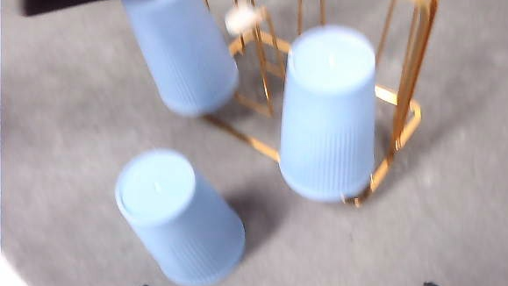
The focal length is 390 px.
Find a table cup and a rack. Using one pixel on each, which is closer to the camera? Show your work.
Table cup: at (179, 217), depth ~ 26.8 cm
Rack: at (408, 98), depth ~ 30.9 cm
Depths: 26.8 < 30.9
Closer to the camera: table cup
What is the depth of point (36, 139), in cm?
44.5
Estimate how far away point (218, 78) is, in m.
0.373
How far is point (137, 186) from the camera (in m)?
0.274
